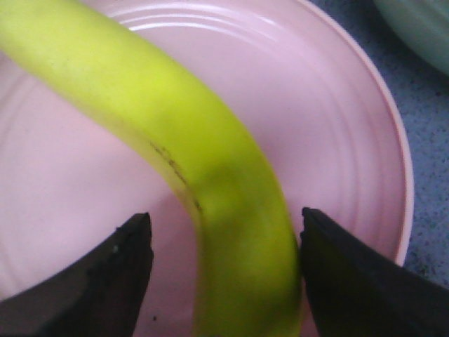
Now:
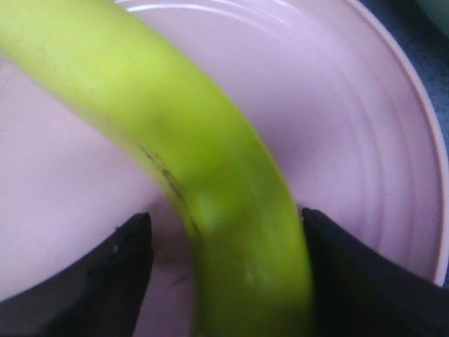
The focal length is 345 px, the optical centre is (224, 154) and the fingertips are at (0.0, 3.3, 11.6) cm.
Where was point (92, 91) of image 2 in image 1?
[108, 99]
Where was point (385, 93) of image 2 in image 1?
[360, 101]
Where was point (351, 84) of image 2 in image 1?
[331, 92]
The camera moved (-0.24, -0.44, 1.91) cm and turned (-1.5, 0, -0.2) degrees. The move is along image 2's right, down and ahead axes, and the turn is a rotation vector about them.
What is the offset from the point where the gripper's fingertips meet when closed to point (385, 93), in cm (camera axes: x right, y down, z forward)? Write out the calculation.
Match in image 1: (360, 101)
Lens distortion: small
With the camera's turn undone = (360, 101) rotated by (1.5, 0, 0.2) degrees = (361, 92)
Shift in x = 361 − 385 = -24 px
Pixels from centre = 361 − 224 = 137 px
Depth = (focal length × move right − pixels from centre × move ahead) / shift = (345 × (-0.24) − 137 × 1.91) / (-24) = (-82.8 − 261.67) / (-24) = -344.47 / (-24) = 14.4 cm
Right of the camera = (x − centre x) × depth / focal length = (385 − 224) × 14.4 / 345 = 6.7 cm
Down from the camera = (y − centre y) × depth / focal length = (93 − 154) × 14.4 / 345 = -2.5 cm
Offset = (right, down, depth) − fingertips = (6.7, -2.5, 14.4) − (0.0, 3.3, 11.6) = (6.7, -5.8, 2.8) cm
Is that point where the fingertips would close? no
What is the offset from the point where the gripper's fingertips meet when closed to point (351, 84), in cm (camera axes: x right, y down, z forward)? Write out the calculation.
Match in image 1: (331, 92)
Lens distortion: small
With the camera's turn undone = (331, 92) rotated by (1.5, 0, 0.2) degrees = (332, 83)
Shift in x = 332 − 351 = -19 px
Pixels from centre = 332 − 224 = 108 px
Depth = (focal length × move right − pixels from centre × move ahead) / shift = (345 × (-0.24) − 108 × 1.91) / (-19) = (-82.8 − 206.28) / (-19) = -289.08 / (-19) = 15.2 cm
Right of the camera = (x − centre x) × depth / focal length = (351 − 224) × 15.2 / 345 = 5.6 cm
Down from the camera = (y − centre y) × depth / focal length = (84 − 154) × 15.2 / 345 = -3.1 cm
Offset = (right, down, depth) − fingertips = (5.6, -3.1, 15.2) − (0.0, 3.3, 11.6) = (5.6, -6.4, 3.6) cm
Is that point where the fingertips would close? no
